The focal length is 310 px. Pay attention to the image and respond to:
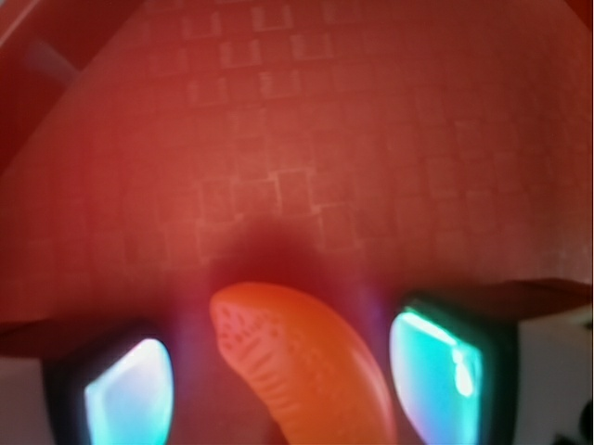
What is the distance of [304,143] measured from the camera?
7.4 centimetres

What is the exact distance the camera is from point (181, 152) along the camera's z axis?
0.242ft

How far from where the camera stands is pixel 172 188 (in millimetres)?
73

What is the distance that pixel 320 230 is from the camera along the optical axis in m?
0.07

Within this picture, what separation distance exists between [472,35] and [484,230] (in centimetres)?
5.2

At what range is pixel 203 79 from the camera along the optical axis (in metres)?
0.07

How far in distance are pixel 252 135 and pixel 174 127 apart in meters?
0.02

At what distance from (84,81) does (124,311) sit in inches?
2.32

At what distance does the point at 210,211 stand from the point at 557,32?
4.33 inches

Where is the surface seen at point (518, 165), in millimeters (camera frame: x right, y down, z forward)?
(61, -16, 74)

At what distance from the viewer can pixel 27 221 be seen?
0.07 metres

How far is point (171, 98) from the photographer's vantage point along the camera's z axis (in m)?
0.07

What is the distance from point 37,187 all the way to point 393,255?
0.293 ft

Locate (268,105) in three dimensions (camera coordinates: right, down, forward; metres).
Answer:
(-0.003, -0.030, 0.074)

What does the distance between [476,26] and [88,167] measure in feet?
0.35

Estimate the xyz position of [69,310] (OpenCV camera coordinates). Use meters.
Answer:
(-0.052, 0.021, 0.072)

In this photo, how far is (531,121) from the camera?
75 mm

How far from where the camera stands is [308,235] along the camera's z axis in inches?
2.89
